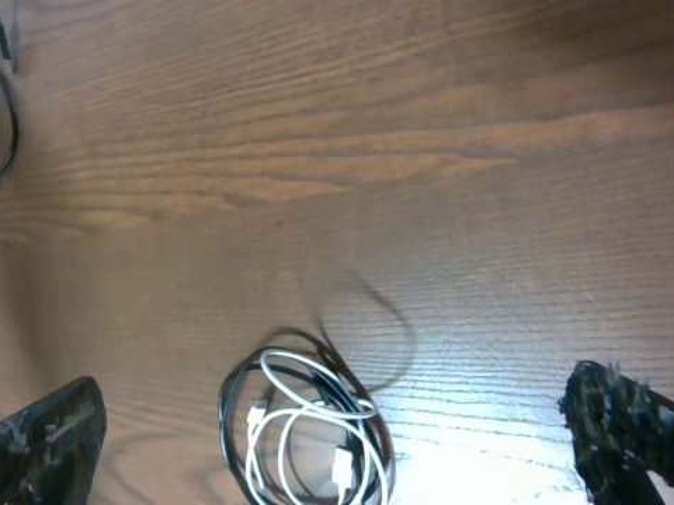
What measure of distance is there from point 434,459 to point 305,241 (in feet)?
0.546

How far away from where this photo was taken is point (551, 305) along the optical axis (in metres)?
0.261

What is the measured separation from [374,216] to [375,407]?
0.415 feet

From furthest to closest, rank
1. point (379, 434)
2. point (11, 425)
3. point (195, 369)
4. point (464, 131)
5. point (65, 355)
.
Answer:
point (65, 355) > point (195, 369) > point (379, 434) > point (464, 131) > point (11, 425)

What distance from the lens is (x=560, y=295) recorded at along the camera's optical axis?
0.259 metres

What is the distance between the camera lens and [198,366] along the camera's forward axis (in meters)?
0.368

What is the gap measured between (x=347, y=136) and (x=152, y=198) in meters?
0.182

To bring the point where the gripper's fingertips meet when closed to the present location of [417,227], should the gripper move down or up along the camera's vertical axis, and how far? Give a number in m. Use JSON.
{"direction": "up", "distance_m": 0.050}

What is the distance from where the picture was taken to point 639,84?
240mm

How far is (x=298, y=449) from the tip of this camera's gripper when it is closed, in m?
0.263

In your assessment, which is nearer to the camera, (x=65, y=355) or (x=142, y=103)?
(x=142, y=103)

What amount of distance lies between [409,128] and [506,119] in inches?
2.26

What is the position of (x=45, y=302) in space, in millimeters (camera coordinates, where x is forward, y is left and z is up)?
(446, 292, -50)

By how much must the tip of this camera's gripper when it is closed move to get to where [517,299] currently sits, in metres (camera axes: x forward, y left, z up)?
(0.173, -0.108, 0.007)

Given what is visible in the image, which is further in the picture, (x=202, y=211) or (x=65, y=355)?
(x=65, y=355)

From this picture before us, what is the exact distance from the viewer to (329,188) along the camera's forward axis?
1.031 ft

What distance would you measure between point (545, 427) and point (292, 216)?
0.207m

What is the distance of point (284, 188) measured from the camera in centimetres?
32.8

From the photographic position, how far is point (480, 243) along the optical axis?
0.275m

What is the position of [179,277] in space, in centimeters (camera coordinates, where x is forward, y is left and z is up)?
(37.3, 13.1, -2.0)

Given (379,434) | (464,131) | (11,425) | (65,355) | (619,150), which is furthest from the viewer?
(65,355)

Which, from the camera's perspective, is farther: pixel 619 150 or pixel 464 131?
pixel 464 131

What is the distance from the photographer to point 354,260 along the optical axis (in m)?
0.309

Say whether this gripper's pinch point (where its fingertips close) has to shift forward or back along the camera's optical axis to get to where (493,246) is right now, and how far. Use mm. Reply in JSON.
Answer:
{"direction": "forward", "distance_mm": 178}

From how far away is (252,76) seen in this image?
336 mm

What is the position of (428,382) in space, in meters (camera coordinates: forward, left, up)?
(0.291, -0.058, -0.082)

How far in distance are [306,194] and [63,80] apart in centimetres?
28.7
